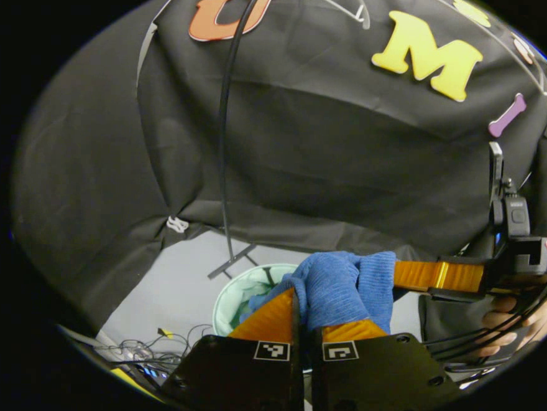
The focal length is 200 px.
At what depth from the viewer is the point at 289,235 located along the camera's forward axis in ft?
2.997

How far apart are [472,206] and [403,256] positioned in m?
0.488

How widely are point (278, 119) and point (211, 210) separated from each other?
1.915 feet

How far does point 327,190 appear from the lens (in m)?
0.719

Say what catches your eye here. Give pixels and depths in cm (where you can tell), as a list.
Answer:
- hamper (240,289)
- black clothes-rack pole (222,126): 42.3 cm
- blue knitted garment (341,289): 10.9 cm

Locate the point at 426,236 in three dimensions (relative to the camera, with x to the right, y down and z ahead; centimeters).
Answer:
(71.6, 17.7, 73.1)

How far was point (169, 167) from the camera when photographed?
76.1cm

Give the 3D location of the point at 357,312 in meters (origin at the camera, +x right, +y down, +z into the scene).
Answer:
(0.043, 0.068, 0.088)

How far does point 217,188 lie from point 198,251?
366mm

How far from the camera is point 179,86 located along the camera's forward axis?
494 millimetres

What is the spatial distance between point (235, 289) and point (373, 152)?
61.3cm

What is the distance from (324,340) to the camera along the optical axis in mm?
71

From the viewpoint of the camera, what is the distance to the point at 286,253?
0.964m

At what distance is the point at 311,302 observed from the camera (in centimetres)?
10.9

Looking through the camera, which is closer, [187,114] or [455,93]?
[455,93]

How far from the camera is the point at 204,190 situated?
2.927 ft

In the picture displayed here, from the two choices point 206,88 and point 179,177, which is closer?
point 206,88

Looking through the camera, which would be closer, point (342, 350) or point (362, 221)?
point (342, 350)
